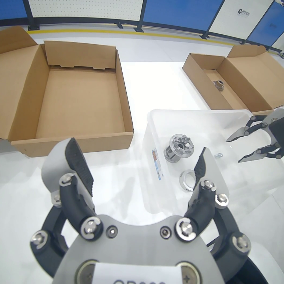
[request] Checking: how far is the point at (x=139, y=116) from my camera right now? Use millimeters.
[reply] 378mm
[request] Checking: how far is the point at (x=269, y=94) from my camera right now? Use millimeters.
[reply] 494mm
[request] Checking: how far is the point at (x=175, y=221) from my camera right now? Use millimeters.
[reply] 65mm
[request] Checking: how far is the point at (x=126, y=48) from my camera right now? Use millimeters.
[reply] 1495mm
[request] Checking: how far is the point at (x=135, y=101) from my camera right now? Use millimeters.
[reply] 399mm
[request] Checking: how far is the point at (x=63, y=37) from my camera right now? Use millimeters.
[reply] 1312mm
